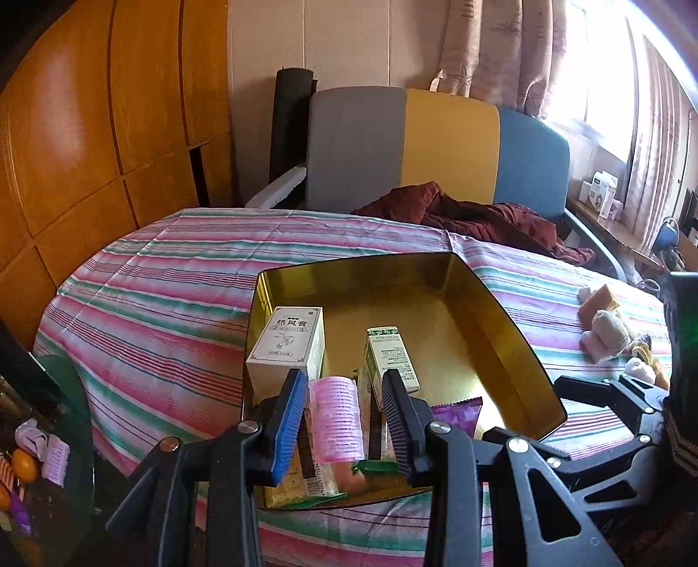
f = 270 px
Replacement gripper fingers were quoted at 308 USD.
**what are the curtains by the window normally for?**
Blocking light and giving privacy

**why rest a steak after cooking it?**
So it keeps more of its juices

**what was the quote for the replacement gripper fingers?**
308 USD

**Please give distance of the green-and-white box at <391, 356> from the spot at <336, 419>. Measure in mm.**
Roughly 76mm

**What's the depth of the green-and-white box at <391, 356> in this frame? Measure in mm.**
Roughly 225mm

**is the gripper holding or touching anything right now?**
It doesn't look to be holding anything; the blue-tipped fingers are open over the items in the gold tray.

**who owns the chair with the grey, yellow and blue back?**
Can't tell from the photo

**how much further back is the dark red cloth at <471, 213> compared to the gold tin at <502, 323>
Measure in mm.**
Roughly 339mm

